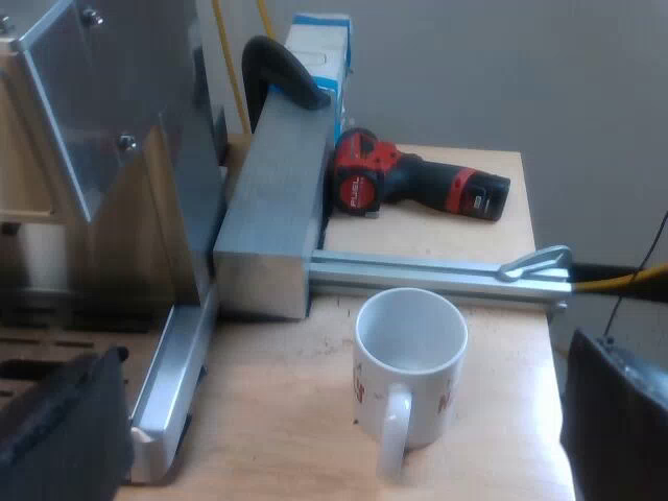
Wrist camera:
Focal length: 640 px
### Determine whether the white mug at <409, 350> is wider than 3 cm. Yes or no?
Yes.

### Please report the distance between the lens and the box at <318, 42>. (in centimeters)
About 83.0 cm.

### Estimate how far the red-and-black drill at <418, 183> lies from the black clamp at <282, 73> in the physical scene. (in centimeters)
About 20.1 cm.

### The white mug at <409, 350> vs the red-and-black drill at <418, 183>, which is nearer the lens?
The white mug.

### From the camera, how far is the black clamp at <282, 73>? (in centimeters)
About 72.2 cm.

